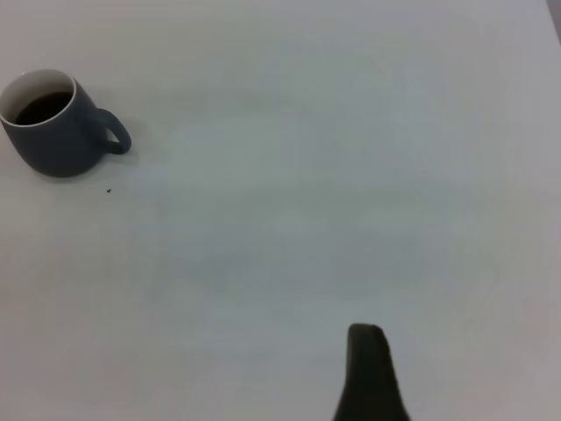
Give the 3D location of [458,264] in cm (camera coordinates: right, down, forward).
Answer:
(17.9, 4.8, 52.3)

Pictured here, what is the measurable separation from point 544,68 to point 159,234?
493mm

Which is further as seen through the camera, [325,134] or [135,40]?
[135,40]

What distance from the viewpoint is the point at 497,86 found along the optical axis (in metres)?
0.634

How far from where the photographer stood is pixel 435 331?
490 mm

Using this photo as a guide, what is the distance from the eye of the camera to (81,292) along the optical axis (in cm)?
52.4

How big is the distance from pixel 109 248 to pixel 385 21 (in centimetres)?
44.9

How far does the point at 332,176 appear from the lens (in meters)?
0.580

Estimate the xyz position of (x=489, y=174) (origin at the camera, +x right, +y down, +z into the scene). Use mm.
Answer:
(228, -43, 573)

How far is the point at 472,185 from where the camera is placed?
1.862ft

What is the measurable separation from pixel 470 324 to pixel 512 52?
1.189ft

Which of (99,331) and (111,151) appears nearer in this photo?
(99,331)

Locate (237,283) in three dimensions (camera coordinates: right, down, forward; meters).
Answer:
(-0.037, 0.067, 0.521)

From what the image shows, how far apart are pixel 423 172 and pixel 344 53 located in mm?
196

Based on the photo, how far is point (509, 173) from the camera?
0.573 metres

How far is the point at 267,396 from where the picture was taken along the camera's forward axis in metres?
0.467

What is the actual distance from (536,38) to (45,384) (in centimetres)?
67.6

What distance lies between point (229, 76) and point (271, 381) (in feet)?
1.224

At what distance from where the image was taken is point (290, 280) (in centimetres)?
52.1

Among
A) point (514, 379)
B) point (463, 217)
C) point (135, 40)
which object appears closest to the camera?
point (514, 379)

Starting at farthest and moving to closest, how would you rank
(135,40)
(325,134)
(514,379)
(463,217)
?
(135,40) > (325,134) > (463,217) > (514,379)

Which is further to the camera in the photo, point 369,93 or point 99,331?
point 369,93

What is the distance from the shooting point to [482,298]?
1.655 ft
